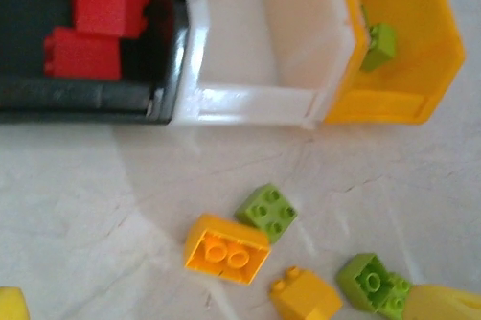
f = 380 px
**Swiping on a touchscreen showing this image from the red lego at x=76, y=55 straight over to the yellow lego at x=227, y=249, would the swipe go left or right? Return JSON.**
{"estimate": "right"}

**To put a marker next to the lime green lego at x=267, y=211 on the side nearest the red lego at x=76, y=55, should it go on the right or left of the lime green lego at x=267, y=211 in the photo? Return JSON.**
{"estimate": "left"}

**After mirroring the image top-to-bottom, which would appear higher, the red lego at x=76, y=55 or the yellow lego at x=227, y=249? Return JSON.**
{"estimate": "the yellow lego"}

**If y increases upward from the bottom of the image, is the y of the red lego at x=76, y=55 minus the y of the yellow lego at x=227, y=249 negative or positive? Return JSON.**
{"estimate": "positive"}

